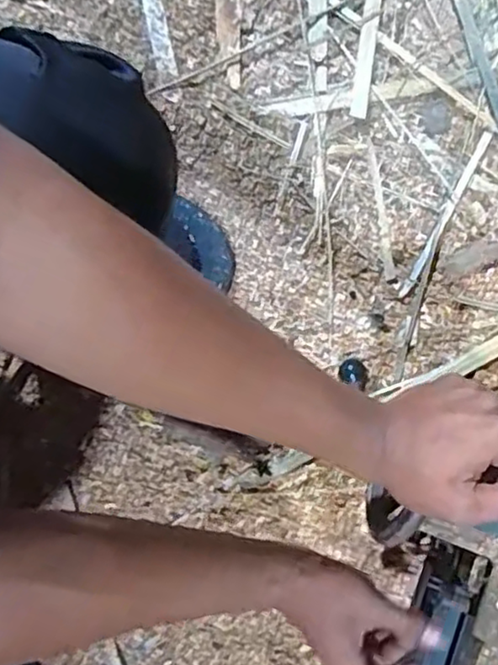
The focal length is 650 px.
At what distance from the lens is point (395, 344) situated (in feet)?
2.35

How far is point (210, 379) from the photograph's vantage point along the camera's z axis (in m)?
0.30

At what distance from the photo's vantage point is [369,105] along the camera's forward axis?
76.9 cm

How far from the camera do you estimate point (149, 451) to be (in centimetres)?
72.9

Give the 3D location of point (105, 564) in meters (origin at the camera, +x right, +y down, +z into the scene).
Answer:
(-0.081, 0.138, 0.408)

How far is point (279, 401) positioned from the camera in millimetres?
330

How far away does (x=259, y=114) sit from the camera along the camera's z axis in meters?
0.79

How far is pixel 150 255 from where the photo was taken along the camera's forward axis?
284 mm

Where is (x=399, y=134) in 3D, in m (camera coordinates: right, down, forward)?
(0.190, -0.244, 0.764)

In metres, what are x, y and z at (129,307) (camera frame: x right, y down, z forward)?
(-0.046, -0.011, 0.276)

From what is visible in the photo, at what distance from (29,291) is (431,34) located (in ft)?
2.31

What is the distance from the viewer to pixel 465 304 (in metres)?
0.70

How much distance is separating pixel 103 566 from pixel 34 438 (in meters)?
0.37

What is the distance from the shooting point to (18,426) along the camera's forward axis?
29.49 inches
